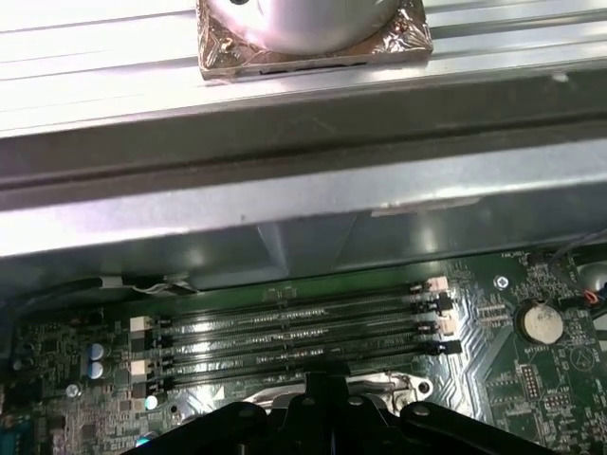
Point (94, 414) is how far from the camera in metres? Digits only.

0.189

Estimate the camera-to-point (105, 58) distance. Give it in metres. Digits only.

0.267

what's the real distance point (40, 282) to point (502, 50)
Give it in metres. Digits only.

0.308

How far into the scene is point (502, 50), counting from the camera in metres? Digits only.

0.263

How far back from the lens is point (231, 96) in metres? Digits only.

0.256

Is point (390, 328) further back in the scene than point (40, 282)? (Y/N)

Y

